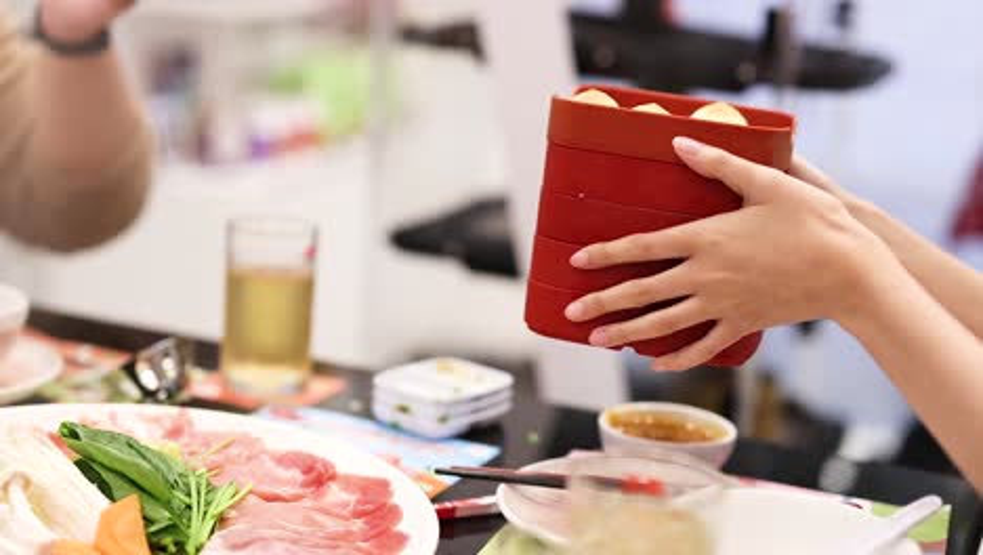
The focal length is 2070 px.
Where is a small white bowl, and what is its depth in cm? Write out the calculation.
Pixel: (658, 446)
Opposite edges: (601, 429), (736, 440)
Size in the image = sqrt((736 - 601)^2 + (440 - 429)^2) = 135 px
True size ≈ 10.6 cm
Distance from the camera = focal length * true size / size in the image = 2070 * 10.6 / 135 = 162.5 cm
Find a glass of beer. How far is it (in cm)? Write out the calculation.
Pixel: (267, 305)
Opposite edges: (263, 396), (274, 217)
Size in the image = sqrt((274 - 263)^2 + (396 - 217)^2) = 179 px
True size ≈ 15.3 cm
Distance from the camera = focal length * true size / size in the image = 2070 * 15.3 / 179 = 176.9 cm
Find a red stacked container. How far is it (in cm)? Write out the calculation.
Pixel: (633, 200)
Opposite edges: (532, 329), (708, 101)
Size in the image = sqrt((708 - 532)^2 + (329 - 101)^2) = 288 px
True size ≈ 19.9 cm
Distance from the camera = focal length * true size / size in the image = 2070 * 19.9 / 288 = 143.0 cm
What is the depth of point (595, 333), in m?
1.457
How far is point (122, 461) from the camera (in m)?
1.419
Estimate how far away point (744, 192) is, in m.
1.423
